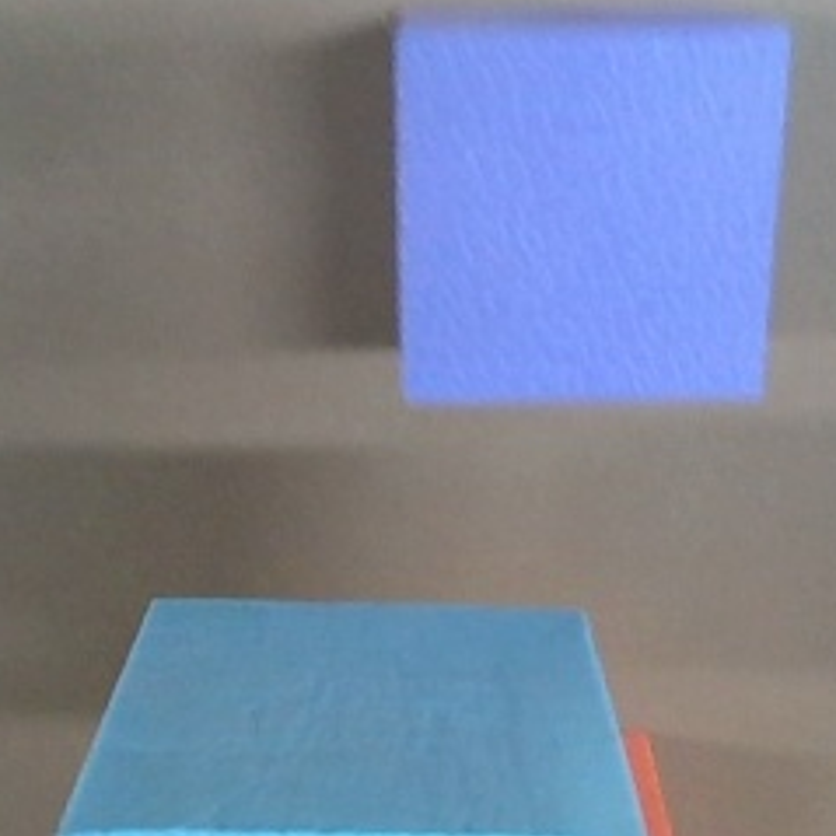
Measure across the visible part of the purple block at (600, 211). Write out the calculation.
Physical size: about 6.0 cm
Endpoints: (397, 211), (778, 211)
Apparent size = 778 - 397 = 381 px
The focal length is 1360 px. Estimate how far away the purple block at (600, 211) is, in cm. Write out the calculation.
Depth = focal length * physical size / apparent size = 1360 * 6.0 / 381 = 21.4 cm
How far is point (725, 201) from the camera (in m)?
0.212
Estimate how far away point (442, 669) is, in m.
0.161
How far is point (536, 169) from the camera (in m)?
0.210
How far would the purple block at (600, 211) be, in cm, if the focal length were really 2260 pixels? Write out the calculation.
Depth = focal length * physical size / apparent size = 2260 * 6.0 / 381 = 35.6 cm
